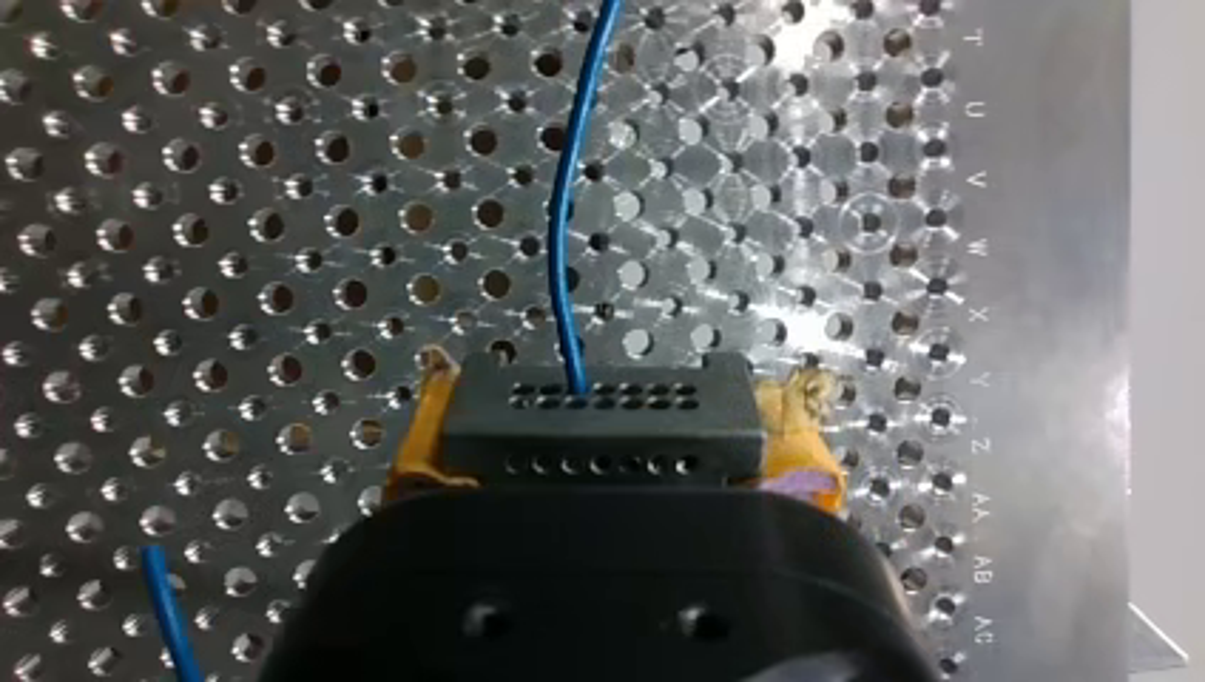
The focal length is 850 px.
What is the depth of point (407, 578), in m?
0.08
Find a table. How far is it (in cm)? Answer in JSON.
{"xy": [214, 214], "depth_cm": 23.3}
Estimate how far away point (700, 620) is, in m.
0.07
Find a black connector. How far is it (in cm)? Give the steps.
Pixel: (598, 410)
Edge pixels: (444, 419), (757, 419)
Span in pixels = 757 - 444 = 313 px
True span ~ 4.1 cm
Distance from the camera = focal length * true span / span in pixels = 850 * 4.1 / 313 = 11.1 cm
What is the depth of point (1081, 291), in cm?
25.9
